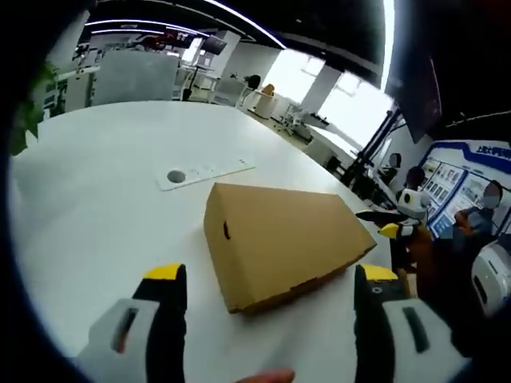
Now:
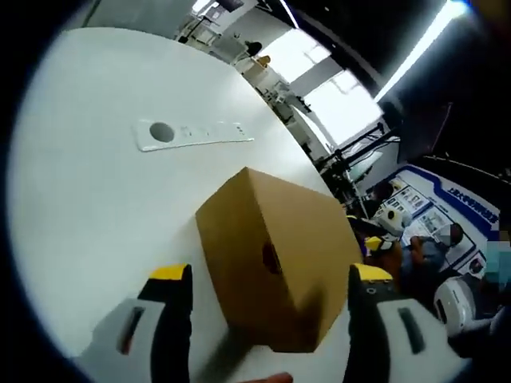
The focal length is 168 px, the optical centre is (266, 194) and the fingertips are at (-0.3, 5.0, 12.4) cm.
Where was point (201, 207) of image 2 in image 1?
[204, 218]
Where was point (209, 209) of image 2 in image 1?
[206, 217]
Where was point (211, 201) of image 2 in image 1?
[207, 211]
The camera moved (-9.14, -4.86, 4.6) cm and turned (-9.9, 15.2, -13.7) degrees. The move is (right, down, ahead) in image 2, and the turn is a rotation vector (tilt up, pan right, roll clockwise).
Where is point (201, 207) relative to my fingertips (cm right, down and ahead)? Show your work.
Same point in image 1: (204, 218)
Lens distortion: small
Corrected for the turn = (204, 218) rotated by (9.9, -15.2, 13.7) degrees = (146, 167)
Parallax in x = 146 - 201 = -55 px
Pixels from centre = 146 - 266 = -120 px
Depth = (focal length * move right - pixels from centre * move ahead) / parallax = (168 * (-9.14) - (-120) * 4.6) / (-55) = (-1535.52 - (-552)) / (-55) = -983.52 / (-55) = 17.9 cm
Right of the camera: about -7.4 cm
Down from the camera: about 1.5 cm
From the fingertips = (right, down, depth) - fingertips = (-7.4, 1.5, 17.9) - (-0.3, 5.0, 12.4) = (-7.1, -3.5, 5.5) cm
Between the fingers? no
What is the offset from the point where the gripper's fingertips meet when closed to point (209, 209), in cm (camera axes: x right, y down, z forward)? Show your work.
Same point in image 1: (206, 217)
Lens distortion: small
Corrected for the turn = (206, 217) rotated by (9.9, -15.2, 13.7) degrees = (149, 166)
Parallax in x = 149 - 209 = -60 px
Pixels from centre = 149 - 266 = -117 px
Depth = (focal length * move right - pixels from centre * move ahead) / parallax = (168 * (-9.14) - (-117) * 4.6) / (-60) = (-1535.52 - (-538.2)) / (-60) = -997.32 / (-60) = 16.6 cm
Right of the camera: about -5.9 cm
Down from the camera: about 1.5 cm
From the fingertips = (right, down, depth) - fingertips = (-5.9, 1.5, 16.6) - (-0.3, 5.0, 12.4) = (-5.6, -3.5, 4.2) cm
Between the fingers? no
